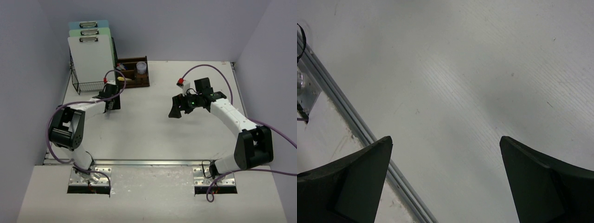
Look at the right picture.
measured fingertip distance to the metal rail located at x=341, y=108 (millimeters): 360
